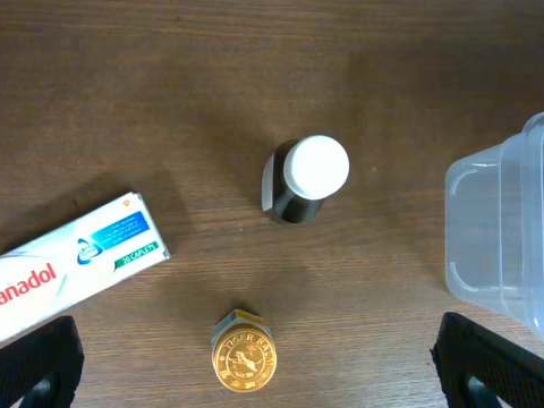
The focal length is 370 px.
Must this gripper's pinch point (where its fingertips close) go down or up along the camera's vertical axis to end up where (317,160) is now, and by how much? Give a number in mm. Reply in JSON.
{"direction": "up", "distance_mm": 55}

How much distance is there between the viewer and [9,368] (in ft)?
0.22

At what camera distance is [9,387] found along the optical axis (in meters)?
0.07

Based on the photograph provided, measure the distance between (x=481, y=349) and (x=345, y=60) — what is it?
0.28 m

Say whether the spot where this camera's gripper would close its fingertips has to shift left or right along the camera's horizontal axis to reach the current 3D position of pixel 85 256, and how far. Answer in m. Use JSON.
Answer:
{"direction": "left", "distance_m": 0.119}

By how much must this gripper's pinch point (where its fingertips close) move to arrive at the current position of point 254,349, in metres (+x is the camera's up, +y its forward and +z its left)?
(-0.056, 0.130, 0.007)

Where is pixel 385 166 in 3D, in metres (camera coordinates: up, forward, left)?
(0.031, 0.303, -0.093)

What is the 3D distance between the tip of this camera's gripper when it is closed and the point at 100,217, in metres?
0.18

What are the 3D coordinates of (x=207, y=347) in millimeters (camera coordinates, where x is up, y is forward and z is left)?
(-107, 272, 48)

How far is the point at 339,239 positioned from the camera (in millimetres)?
293

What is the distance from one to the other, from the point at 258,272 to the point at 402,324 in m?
0.12

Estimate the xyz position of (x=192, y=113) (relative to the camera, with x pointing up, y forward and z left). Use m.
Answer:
(0.070, 0.286, 0.062)

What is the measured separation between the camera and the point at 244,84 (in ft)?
0.96

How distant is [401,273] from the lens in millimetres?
297

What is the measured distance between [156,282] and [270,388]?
11.6cm

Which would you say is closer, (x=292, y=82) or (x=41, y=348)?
(x=41, y=348)

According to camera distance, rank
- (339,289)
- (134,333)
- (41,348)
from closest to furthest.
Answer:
(41,348), (134,333), (339,289)

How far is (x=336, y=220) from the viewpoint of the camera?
0.29 m

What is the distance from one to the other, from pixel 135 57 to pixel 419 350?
1.058 feet

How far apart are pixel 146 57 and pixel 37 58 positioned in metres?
0.08

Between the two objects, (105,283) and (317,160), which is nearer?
(317,160)

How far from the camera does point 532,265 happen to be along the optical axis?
21.0cm

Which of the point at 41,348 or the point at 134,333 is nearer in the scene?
the point at 41,348

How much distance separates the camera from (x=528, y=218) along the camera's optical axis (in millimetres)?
213

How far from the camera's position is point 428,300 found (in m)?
0.30

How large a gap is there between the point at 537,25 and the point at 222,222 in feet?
1.09

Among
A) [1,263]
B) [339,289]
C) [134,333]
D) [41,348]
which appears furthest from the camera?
[339,289]
